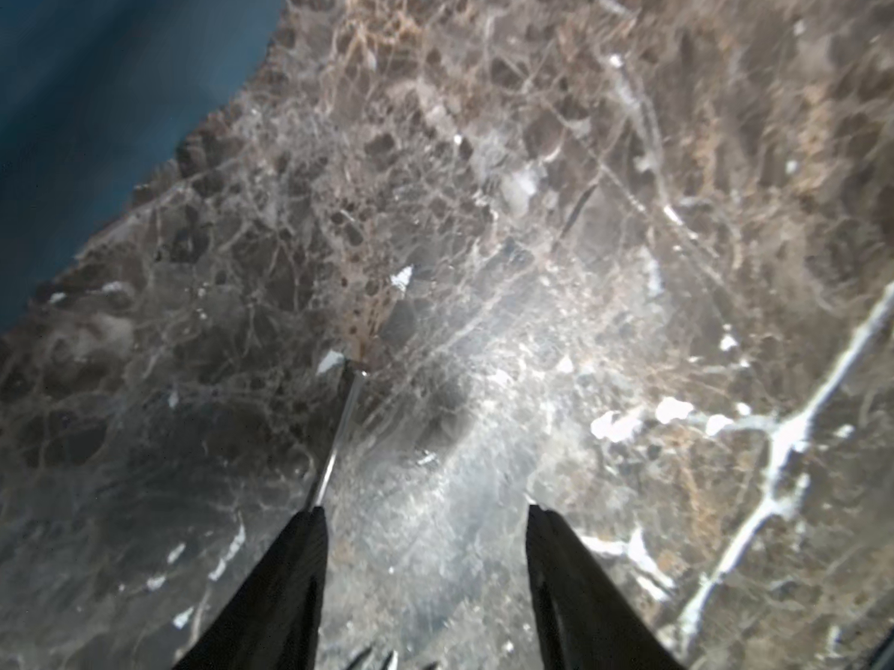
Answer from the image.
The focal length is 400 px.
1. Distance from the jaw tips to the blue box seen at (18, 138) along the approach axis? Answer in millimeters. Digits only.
29
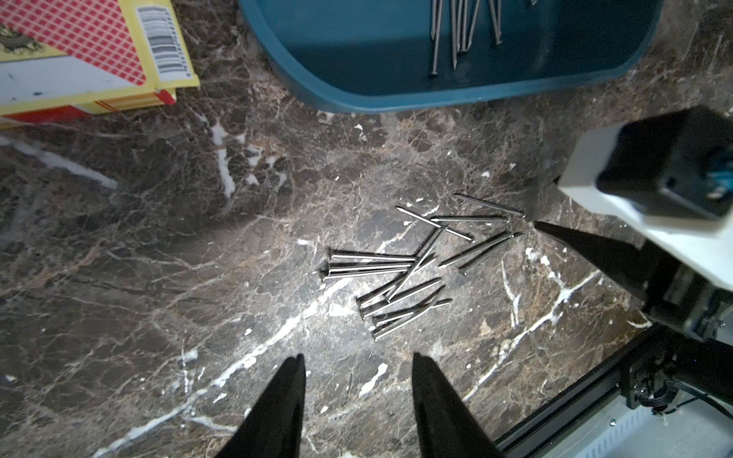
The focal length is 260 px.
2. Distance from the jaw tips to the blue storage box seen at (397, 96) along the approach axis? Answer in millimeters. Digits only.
57
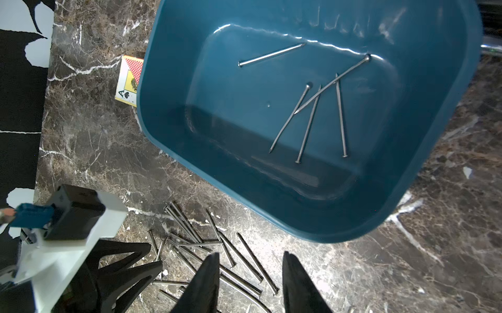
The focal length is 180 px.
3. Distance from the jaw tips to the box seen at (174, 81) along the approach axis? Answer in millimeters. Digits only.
167
